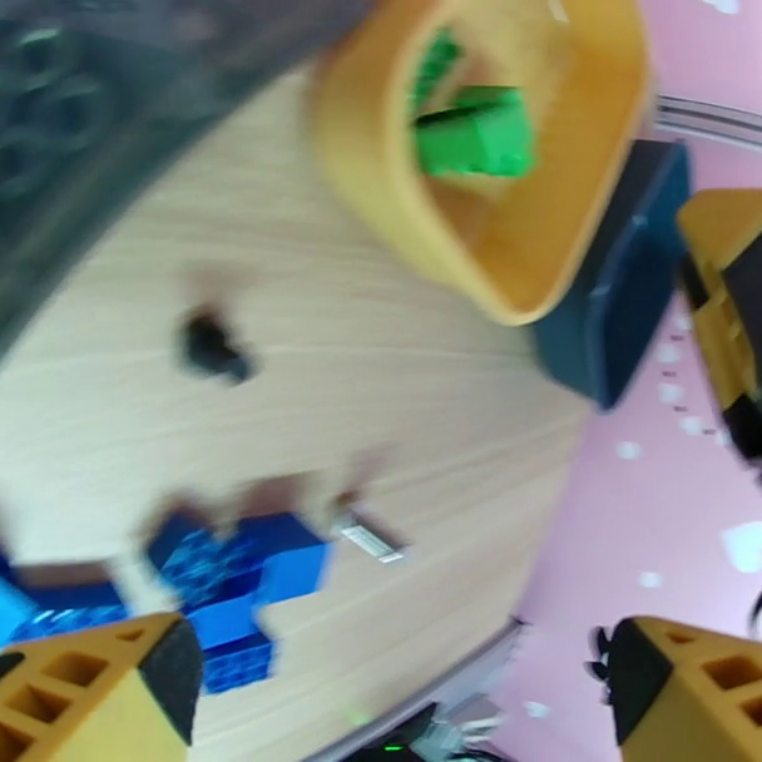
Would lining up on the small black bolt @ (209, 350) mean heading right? No
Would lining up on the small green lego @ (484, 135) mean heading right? Yes
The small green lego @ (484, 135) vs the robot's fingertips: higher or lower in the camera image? In the camera image, the small green lego @ (484, 135) appears higher than the robot's fingertips.
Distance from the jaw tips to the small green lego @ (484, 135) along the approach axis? The small green lego @ (484, 135): 16.7 cm.
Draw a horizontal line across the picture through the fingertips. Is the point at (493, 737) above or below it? In the picture, the point at (493, 737) is below the fingertips.
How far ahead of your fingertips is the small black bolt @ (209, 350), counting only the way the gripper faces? I'd say 11.2 cm.
